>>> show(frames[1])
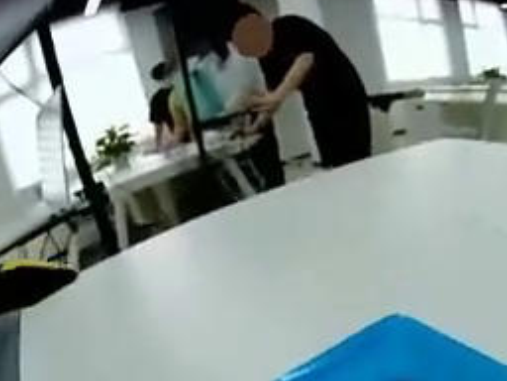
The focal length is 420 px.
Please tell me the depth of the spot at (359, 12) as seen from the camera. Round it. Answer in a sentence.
The camera is 404 centimetres from the spot at (359, 12).
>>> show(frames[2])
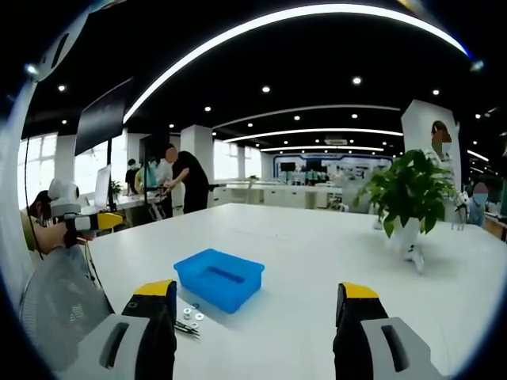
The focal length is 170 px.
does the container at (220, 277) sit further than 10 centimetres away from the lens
yes
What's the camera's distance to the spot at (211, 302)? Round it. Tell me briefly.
28 centimetres or so.
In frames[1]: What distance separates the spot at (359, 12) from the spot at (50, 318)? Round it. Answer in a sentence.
It's about 426 centimetres.
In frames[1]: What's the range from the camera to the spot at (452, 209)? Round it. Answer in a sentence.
Its depth is about 57 centimetres.
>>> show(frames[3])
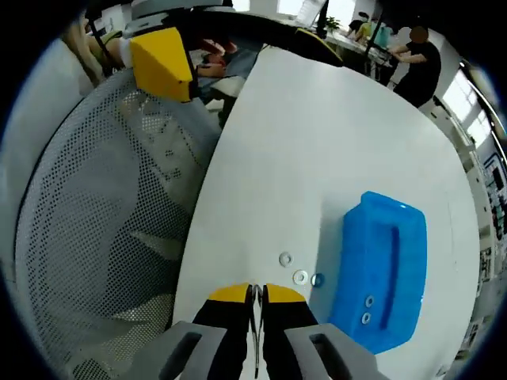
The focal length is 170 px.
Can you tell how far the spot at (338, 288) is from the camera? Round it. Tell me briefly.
Approximately 15 centimetres.
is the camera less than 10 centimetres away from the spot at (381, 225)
no
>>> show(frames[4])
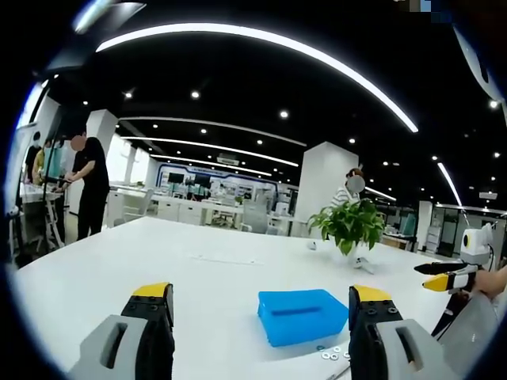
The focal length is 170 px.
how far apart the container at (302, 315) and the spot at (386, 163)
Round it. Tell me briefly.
~434 centimetres
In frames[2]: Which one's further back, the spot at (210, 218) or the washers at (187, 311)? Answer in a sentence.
The spot at (210, 218) is further.
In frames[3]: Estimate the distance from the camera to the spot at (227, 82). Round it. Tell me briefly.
61 centimetres or so.
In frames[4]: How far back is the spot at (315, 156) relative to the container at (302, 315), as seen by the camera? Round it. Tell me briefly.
Just about 314 centimetres.
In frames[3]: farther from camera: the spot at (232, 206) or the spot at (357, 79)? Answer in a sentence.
My answer is the spot at (357, 79).
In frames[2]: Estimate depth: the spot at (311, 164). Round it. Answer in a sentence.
It's 511 centimetres away.
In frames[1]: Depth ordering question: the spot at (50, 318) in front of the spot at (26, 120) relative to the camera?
yes
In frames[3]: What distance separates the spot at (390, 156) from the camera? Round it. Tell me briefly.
Estimated at 23 centimetres.
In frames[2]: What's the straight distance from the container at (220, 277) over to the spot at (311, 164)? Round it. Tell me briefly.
About 530 centimetres.
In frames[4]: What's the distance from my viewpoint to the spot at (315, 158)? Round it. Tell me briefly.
Around 347 centimetres.
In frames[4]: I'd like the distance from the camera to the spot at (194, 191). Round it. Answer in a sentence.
It's roughly 498 centimetres from the lens.
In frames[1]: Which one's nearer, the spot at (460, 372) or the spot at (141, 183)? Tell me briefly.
The spot at (460, 372), I think.
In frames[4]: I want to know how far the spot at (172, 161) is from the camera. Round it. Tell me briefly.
503 centimetres or so.
